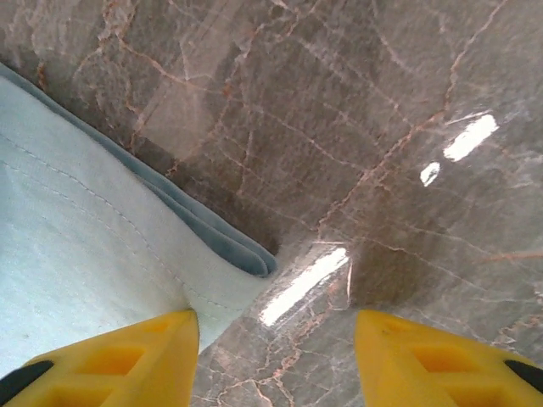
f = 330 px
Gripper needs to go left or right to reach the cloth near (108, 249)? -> Left, as far as I can tell.
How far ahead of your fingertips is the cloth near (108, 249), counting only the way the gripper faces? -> Estimated 7 mm.
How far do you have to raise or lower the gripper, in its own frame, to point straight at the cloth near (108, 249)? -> It's 21 mm up in the gripper's frame.
